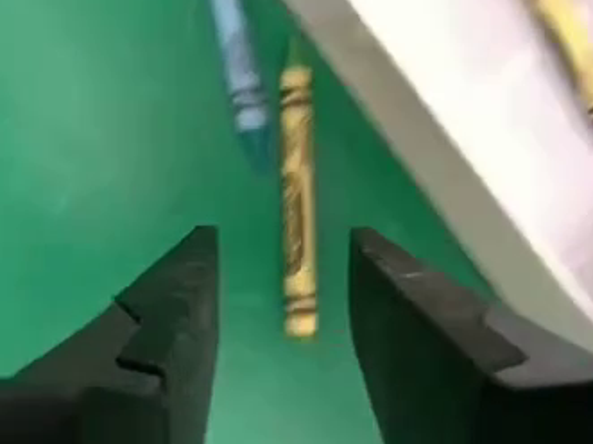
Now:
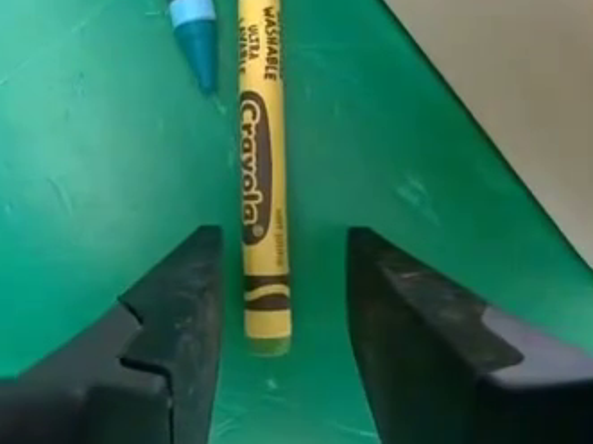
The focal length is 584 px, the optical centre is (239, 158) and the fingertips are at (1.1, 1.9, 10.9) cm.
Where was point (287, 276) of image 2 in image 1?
[314, 295]
